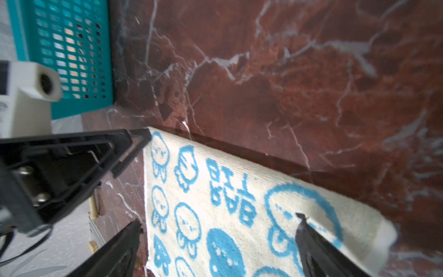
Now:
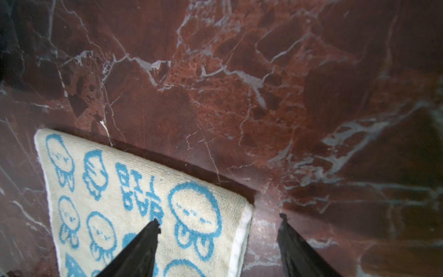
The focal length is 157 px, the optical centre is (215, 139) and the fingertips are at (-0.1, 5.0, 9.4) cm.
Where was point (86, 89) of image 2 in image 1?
[172, 96]
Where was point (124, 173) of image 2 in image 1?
[215, 168]
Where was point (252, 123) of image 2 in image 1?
[356, 98]
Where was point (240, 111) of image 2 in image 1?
[336, 86]
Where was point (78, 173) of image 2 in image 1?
[171, 166]
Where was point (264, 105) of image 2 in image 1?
[374, 72]
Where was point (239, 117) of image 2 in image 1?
[335, 93]
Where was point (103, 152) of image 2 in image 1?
[195, 147]
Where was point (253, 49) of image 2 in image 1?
[353, 11]
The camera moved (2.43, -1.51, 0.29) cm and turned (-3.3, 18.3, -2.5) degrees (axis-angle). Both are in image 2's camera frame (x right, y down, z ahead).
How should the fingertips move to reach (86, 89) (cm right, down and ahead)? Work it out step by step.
In image 1: (172, 96)
Lens distortion: small
Without the rotation = (172, 96) rotated by (3.3, -18.3, 2.5) degrees = (112, 75)
Disparity in x = 112 - 86 = 26 px
Pixels from centre = 112 - 215 = -103 px
Depth = (focal length * move right - pixels from centre * move ahead) / disparity = (157 * 2.43 - (-103) * 0.29) / 26 = (381.51 - (-29.87)) / 26 = 411.38 / 26 = 15.8 cm
Right of the camera ≈ -13.1 cm
Down from the camera ≈ -4.7 cm
Offset = (right, down, depth) - fingertips = (-13.1, -4.7, 15.8) - (-0.1, 5.0, 9.4) = (-13.0, -9.7, 6.4) cm
Between the fingers? no
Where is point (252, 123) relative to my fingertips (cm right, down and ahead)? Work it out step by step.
In image 1: (356, 98)
Lens distortion: small
Without the rotation = (356, 98) rotated by (3.3, -18.3, 2.5) degrees = (286, 101)
Disparity in x = 286 - 252 = 34 px
Pixels from centre = 286 - 215 = 71 px
Depth = (focal length * move right - pixels from centre * move ahead) / disparity = (157 * 2.43 - 71 * 0.29) / 34 = (381.51 - 20.59) / 34 = 360.92 / 34 = 10.6 cm
Right of the camera = (x - centre x) * depth / focal length = (252 - 215) * 10.6 / 157 = 2.5 cm
Down from the camera = (y - centre y) * depth / focal length = (123 - 139) * 10.6 / 157 = -1.1 cm
Offset = (right, down, depth) - fingertips = (2.5, -1.1, 10.6) - (-0.1, 5.0, 9.4) = (2.6, -6.1, 1.2) cm
Between the fingers? no
